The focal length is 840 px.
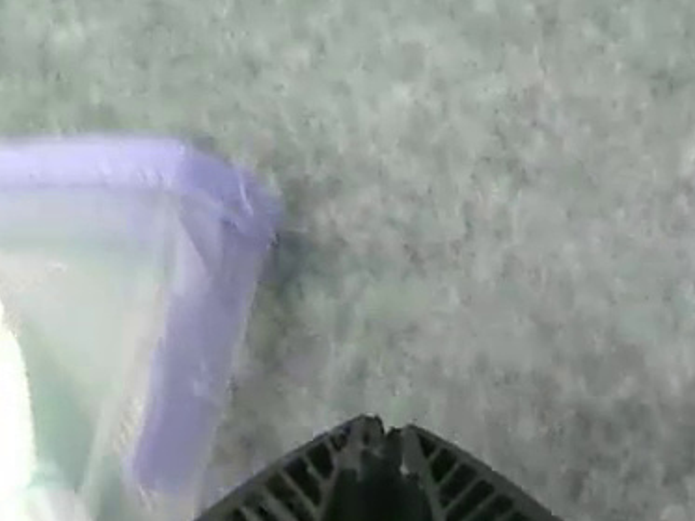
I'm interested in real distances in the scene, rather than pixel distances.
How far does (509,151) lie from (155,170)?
7.0 cm

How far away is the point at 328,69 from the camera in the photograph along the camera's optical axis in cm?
19.3

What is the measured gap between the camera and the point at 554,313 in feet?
0.518

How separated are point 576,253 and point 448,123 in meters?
0.041

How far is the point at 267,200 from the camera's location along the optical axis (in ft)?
0.578

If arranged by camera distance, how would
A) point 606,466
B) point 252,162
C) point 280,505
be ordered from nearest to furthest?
point 280,505, point 606,466, point 252,162

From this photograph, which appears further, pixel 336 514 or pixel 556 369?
pixel 556 369

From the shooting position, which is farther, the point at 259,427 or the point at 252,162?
the point at 252,162

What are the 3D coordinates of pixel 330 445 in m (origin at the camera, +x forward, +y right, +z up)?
(0.121, -0.002, -0.027)

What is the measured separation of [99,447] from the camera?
16.1 centimetres

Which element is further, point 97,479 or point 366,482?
point 97,479

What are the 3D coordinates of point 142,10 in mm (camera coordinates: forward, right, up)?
(213, -48, 60)

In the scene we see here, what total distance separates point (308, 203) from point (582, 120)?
0.197ft

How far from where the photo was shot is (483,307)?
16.2 centimetres

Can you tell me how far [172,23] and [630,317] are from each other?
0.128 metres

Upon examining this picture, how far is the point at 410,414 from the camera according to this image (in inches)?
6.21

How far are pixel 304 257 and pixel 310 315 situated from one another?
0.013 meters

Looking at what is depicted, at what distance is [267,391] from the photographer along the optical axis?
167 mm

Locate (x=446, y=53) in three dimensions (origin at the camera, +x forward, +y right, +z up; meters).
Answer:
(0.187, 0.022, 0.046)

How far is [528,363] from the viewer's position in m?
0.156

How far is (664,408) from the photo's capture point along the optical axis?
0.478 feet

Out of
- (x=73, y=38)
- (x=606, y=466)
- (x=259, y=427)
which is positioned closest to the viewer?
(x=606, y=466)

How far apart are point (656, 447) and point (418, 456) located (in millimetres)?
53
